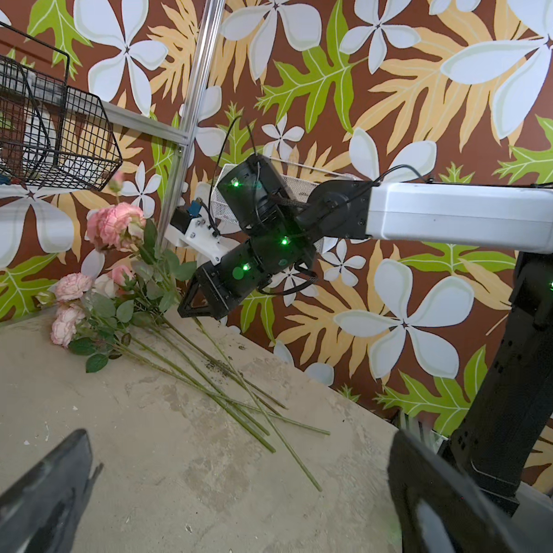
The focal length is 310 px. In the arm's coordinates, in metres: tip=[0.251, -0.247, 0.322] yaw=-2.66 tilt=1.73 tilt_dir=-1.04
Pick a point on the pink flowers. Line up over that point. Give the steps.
Pink flowers: at (114, 226)
Where the gripper would land: below the image
Offset right in the image ≈ -0.180 m
Offset up in the image ≈ 0.389 m
Image right, in the arm's axes = (cos(yaw), sin(yaw)) = (cos(-2.66), sin(-2.66)) = (-0.886, -0.463)
Image up, in the arm's axes = (-sin(yaw), cos(yaw)) = (0.463, -0.886)
Move = offset right · image right + offset up · image up = -0.180 · (-0.886, -0.463) + 0.389 · (0.463, -0.886) = (0.340, -0.261) m
Goal = tip + move = (0.251, -0.247) + (0.340, -0.261) = (0.591, -0.508) m
Distance to move = √(0.340² + (-0.261)²) = 0.429 m
Lined up before moving (within 0.02 m)? 0.429 ≥ 0.02, so no
